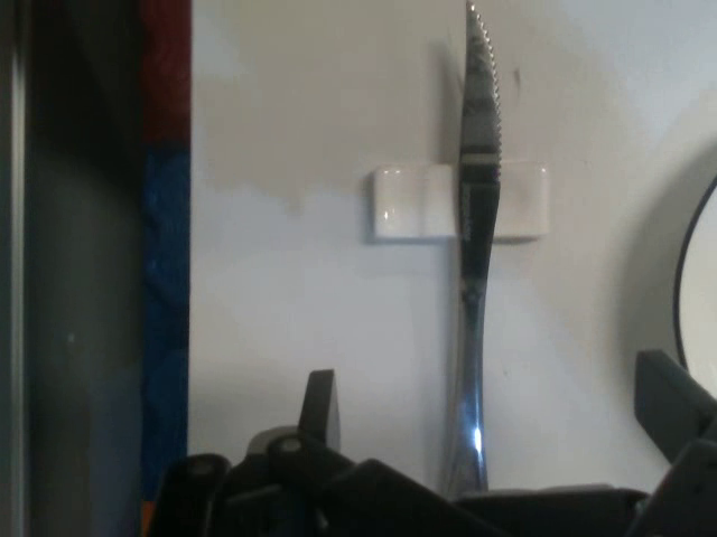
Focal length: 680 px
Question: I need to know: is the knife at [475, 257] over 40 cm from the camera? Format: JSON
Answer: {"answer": false}

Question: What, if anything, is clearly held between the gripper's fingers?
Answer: Nothing clearly held

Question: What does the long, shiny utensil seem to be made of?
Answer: Metal, likely stainless steel

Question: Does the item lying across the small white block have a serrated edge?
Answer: Yes, one of its edges is serrated.

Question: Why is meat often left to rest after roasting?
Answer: Resting helps the meat keep its juices when it is carved.

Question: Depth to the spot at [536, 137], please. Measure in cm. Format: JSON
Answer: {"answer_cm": 29.5}

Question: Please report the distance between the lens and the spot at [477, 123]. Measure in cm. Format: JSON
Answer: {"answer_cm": 28.2}

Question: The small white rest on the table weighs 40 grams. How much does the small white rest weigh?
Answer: 40 grams

